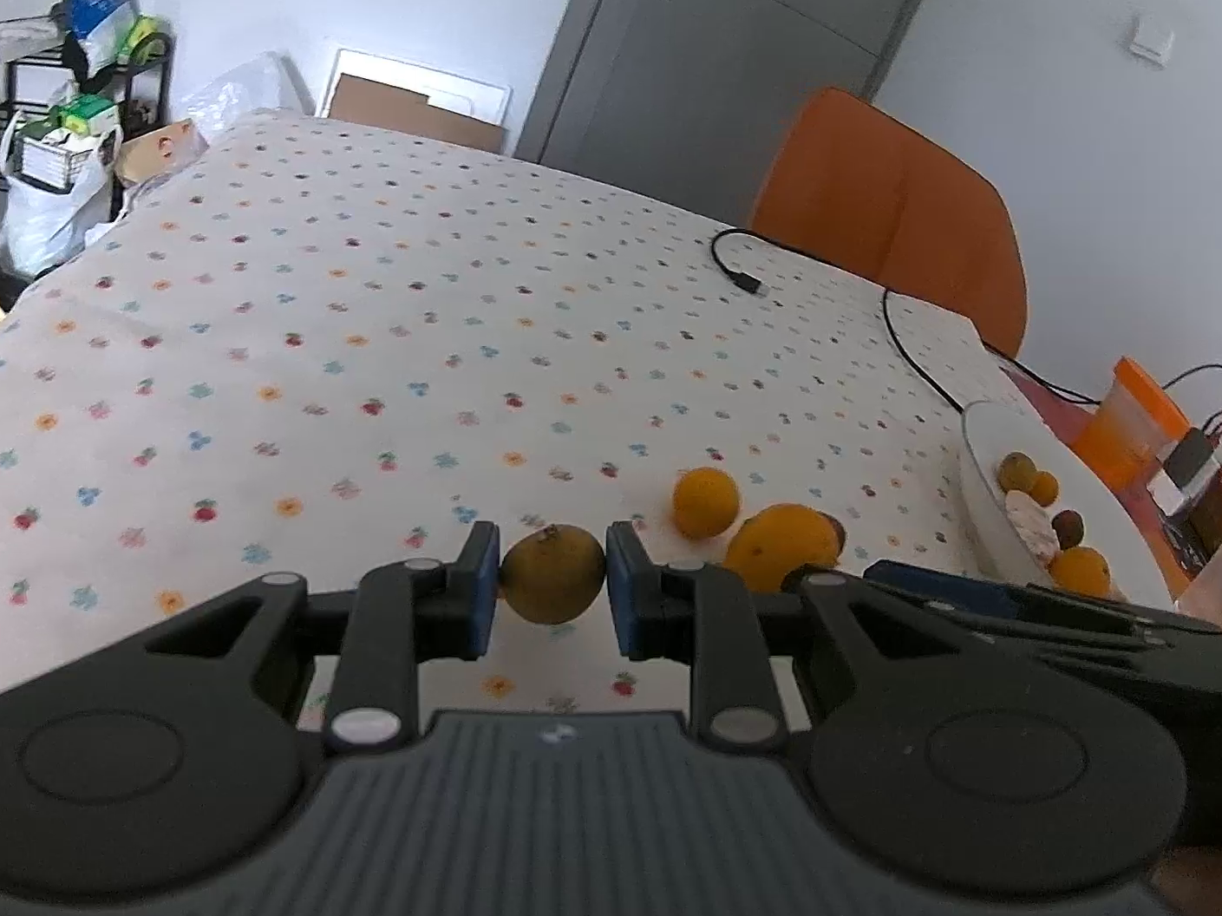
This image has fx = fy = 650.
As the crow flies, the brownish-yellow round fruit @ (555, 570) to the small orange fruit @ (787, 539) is 9.6 cm.
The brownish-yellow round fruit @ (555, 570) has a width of 2.3 cm.
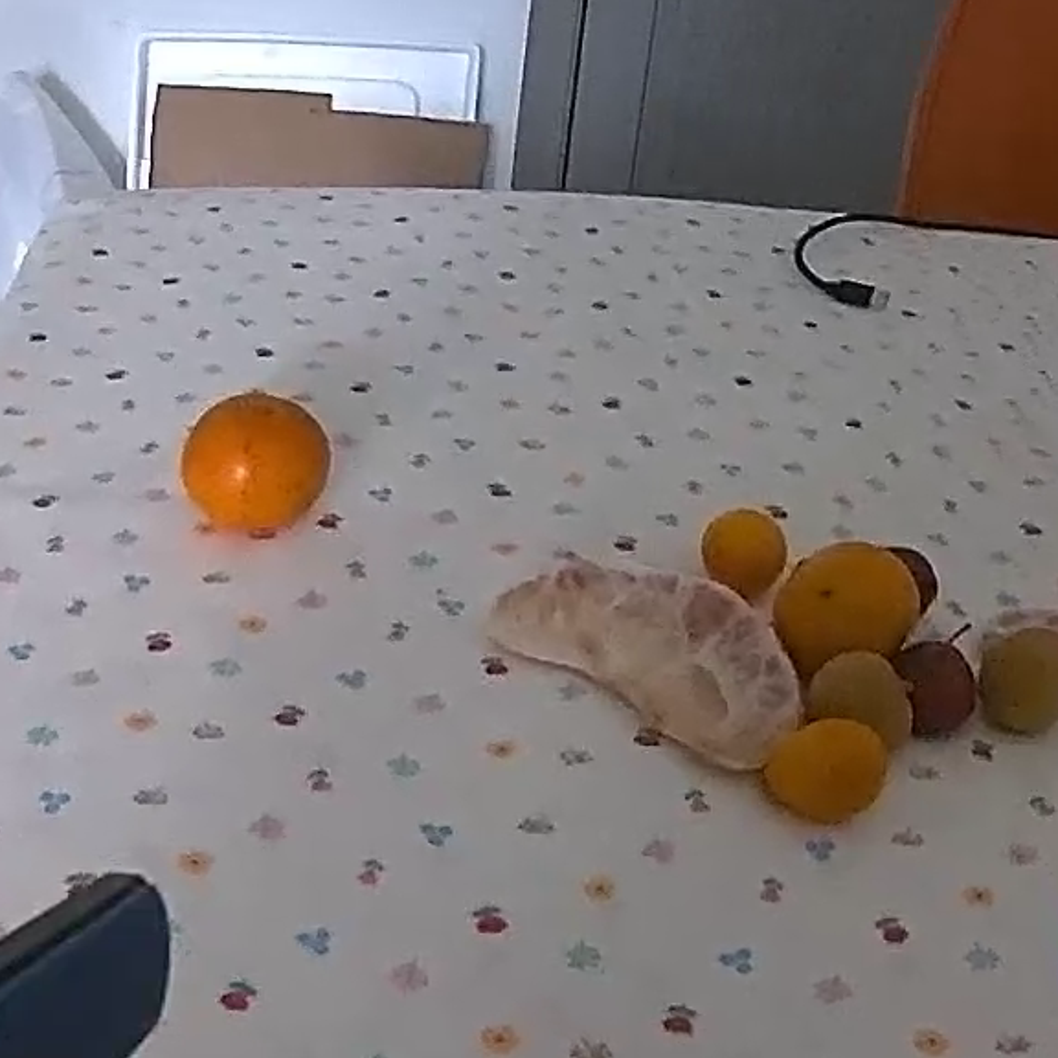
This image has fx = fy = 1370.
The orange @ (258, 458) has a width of 4.2 cm.
